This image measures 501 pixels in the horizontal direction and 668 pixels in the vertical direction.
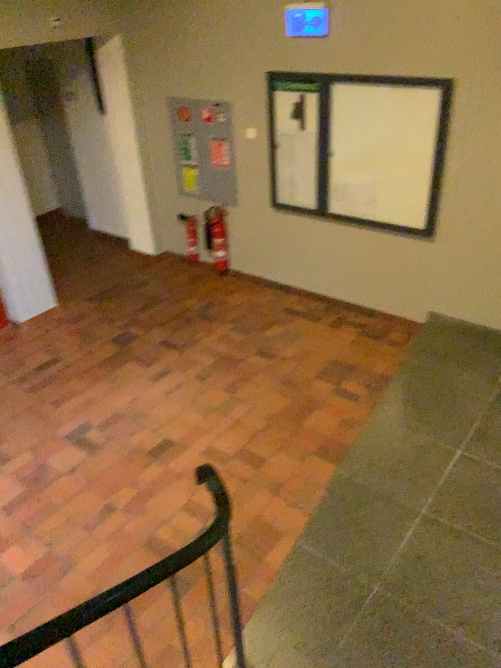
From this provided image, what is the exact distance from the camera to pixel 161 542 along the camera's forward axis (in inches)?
122

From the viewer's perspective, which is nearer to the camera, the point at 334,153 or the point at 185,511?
the point at 185,511

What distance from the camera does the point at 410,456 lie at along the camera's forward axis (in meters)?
3.33

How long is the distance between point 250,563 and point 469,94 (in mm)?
3257

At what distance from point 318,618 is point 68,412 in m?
2.39

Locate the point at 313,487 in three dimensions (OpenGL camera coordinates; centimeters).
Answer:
(38, -97, -336)

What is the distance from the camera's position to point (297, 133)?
4.73 m

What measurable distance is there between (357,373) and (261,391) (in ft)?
2.50

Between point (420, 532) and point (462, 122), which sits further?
point (462, 122)

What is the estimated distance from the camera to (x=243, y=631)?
246 cm

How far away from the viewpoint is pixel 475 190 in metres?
4.00

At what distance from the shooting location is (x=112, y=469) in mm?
3584

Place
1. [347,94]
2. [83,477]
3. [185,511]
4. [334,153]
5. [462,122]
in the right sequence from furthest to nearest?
1. [334,153]
2. [347,94]
3. [462,122]
4. [83,477]
5. [185,511]

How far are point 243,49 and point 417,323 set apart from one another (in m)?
2.75

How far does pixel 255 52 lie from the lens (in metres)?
4.64

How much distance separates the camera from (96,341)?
4.93 meters

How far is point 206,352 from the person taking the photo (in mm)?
4691

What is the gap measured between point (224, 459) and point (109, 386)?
4.08 ft

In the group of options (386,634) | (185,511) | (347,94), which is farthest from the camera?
(347,94)

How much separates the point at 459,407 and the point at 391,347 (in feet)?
3.24

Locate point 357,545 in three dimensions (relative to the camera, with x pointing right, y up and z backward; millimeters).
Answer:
(545, -1103, -2828)

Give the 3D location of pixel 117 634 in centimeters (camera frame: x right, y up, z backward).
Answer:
(-62, -144, -262)

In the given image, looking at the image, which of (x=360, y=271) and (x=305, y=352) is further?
(x=360, y=271)
